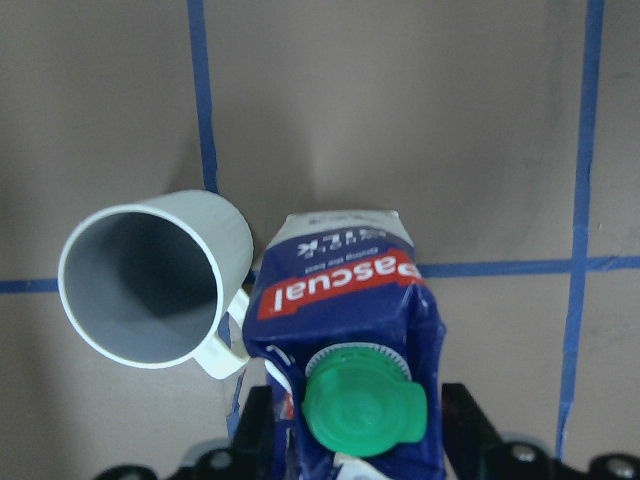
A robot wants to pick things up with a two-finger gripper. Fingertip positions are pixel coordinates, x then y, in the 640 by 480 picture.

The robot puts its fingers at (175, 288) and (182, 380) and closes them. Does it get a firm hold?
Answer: Yes

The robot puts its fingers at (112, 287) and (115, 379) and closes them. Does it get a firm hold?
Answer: No

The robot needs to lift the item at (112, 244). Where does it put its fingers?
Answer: [[195, 257], [264, 262]]

